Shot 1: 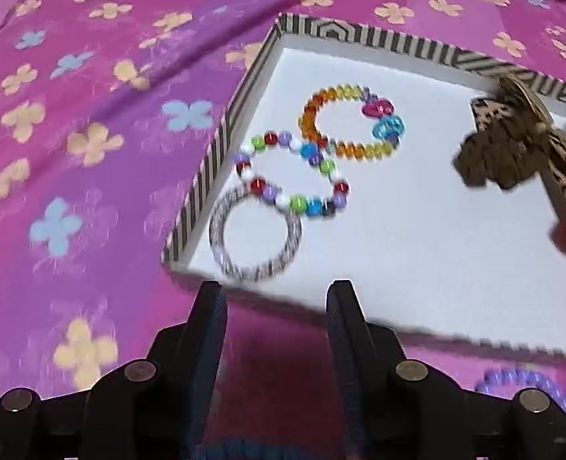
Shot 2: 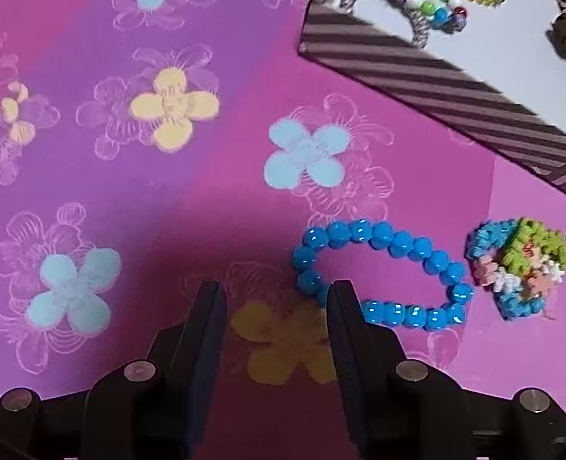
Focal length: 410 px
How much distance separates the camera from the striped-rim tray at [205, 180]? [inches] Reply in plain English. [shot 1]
9.0in or so.
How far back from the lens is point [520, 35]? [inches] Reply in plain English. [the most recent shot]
It's about 8.9in away.
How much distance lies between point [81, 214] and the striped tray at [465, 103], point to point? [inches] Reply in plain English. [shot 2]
Roughly 6.8in in a straight line.
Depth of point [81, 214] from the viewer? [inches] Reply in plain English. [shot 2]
The camera is 6.0in from point [81, 214].
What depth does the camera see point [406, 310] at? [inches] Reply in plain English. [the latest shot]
The depth is 6.1in.
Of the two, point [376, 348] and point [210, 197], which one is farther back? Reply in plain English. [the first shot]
Point [210, 197] is further.
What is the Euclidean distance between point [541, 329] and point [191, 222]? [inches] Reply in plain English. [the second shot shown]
Roughly 6.6in in a straight line.
